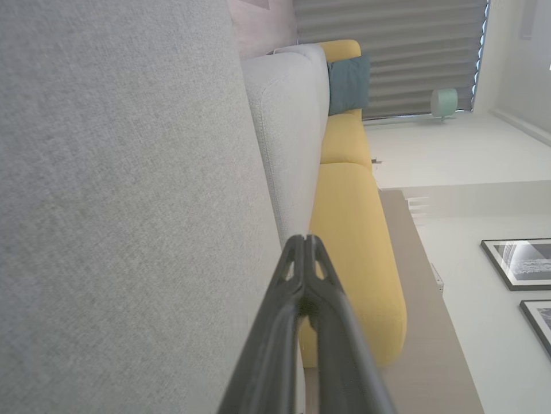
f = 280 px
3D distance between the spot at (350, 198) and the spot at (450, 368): 30.7 inches.
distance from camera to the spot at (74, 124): 5.6 inches.
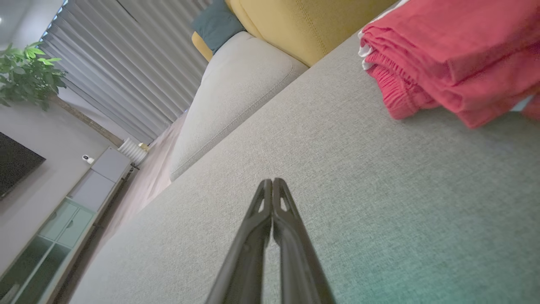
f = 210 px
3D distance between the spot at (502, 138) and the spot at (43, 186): 130.4 inches.
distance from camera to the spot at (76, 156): 104.9 inches.
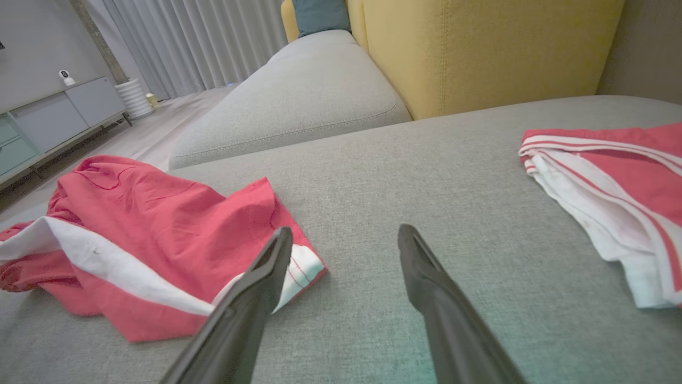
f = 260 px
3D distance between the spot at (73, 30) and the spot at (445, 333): 157.5 inches.
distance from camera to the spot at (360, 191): 8.8 inches.
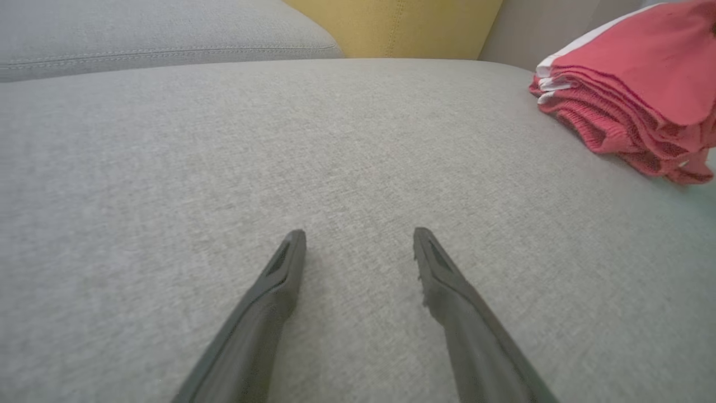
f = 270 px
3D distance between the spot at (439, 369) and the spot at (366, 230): 2.4 inches.
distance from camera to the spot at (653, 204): 7.9 inches.
